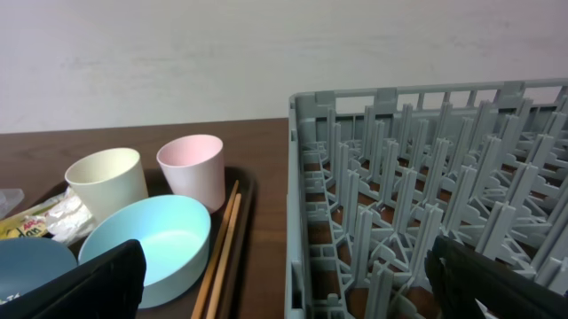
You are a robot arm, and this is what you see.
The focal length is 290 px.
Lateral offset, tool tip to the pink cup @ x=190, y=156? A rough figure will do. Write numbers in words.
Answer:
left: twelve centimetres
Camera distance of the light-blue bowl @ x=166, y=221? A rough figure will do. Write numbers in words.
Answer:
thirty-four centimetres
Quick one: lateral offset from the jaws to the light-blue bowl @ x=166, y=221? A rough figure will do. Write numbers in words.
Answer:
left: fourteen centimetres
Given the gripper's current pointing direction, how far ahead of the fingertips is the pink cup @ x=190, y=156? A rough figure will do. Write numbers in words.
Answer:
twenty-seven centimetres
Sideways, where's the white cup @ x=111, y=194 compared to the fingertips? A rough figure will do. Write numbers in words.
Answer:
left: eighteen centimetres
How much more must the gripper move forward for its fingers to be level with the white cup @ x=111, y=194? A rough figure will do. Write numbers in words.
Answer:
nineteen centimetres
